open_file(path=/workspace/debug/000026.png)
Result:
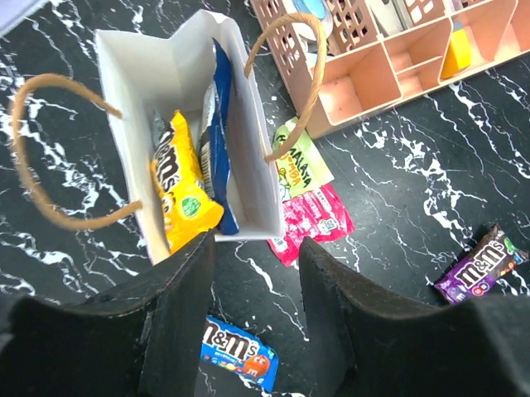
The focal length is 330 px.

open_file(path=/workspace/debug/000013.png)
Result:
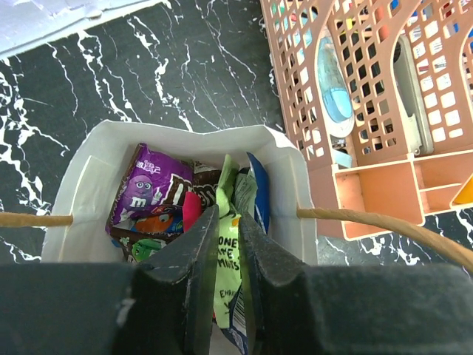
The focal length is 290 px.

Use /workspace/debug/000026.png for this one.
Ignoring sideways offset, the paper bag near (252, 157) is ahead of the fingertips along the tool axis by 86 millimeters.
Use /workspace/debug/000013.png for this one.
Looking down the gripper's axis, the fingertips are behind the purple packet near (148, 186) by 29 millimeters.
